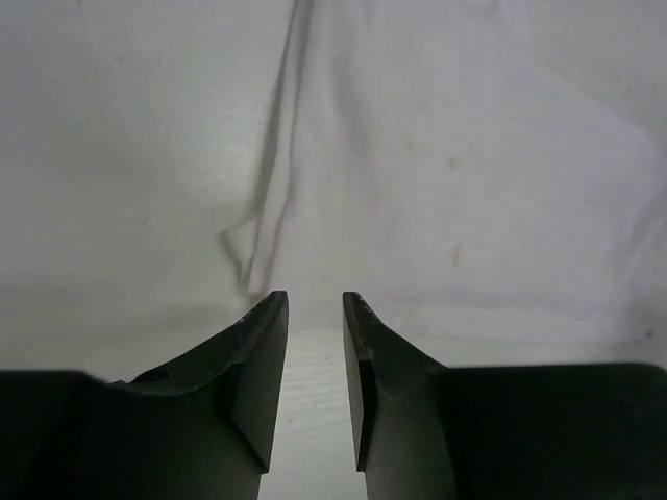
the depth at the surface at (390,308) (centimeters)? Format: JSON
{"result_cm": 24.3}
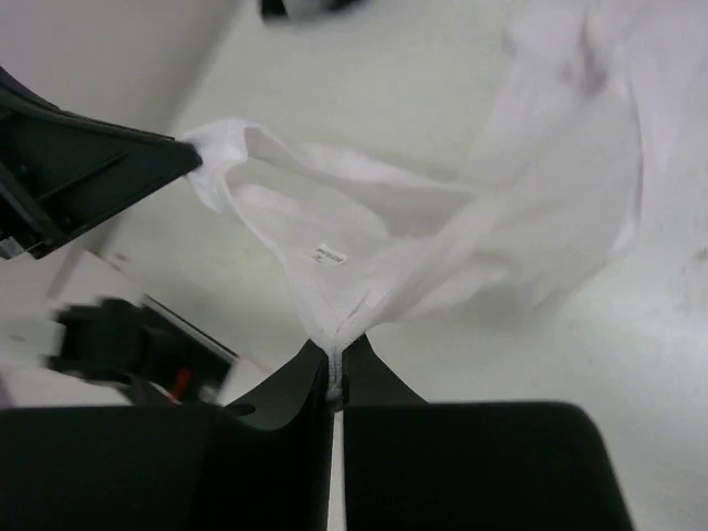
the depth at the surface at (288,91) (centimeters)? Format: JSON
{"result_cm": 57.4}
